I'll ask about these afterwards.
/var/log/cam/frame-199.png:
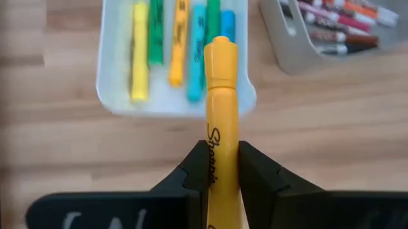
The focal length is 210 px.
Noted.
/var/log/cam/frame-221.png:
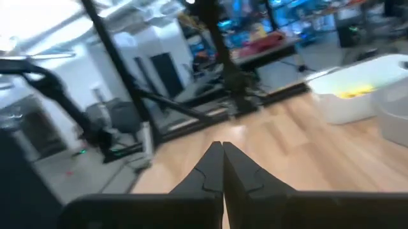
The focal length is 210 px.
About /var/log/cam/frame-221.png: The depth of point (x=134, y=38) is 5.16m.
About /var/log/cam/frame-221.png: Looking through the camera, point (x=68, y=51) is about 4.59m away.
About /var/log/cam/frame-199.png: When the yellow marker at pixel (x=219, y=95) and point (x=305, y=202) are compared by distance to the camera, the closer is point (x=305, y=202).
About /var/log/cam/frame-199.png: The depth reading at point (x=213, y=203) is 0.10m.
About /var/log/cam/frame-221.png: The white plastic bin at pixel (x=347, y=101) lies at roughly 0.42m from the camera.
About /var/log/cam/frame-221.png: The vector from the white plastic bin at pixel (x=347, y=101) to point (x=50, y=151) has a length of 5.68m.
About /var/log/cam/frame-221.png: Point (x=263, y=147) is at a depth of 0.49m.
